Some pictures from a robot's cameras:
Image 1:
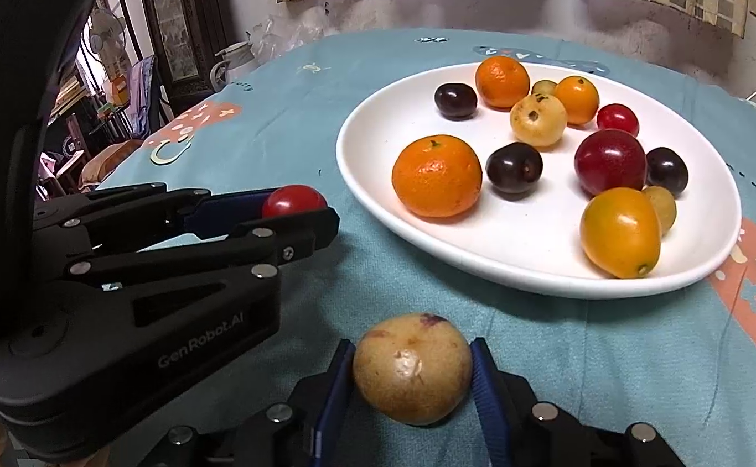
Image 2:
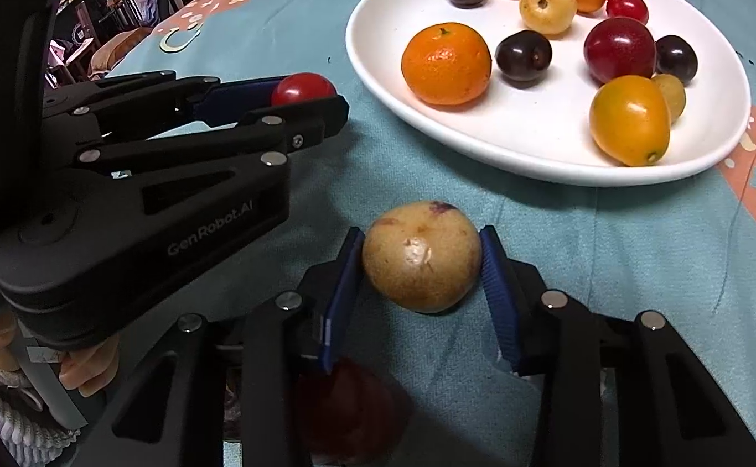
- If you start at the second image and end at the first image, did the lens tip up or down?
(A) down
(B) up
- B
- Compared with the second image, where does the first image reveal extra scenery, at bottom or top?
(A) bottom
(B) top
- B
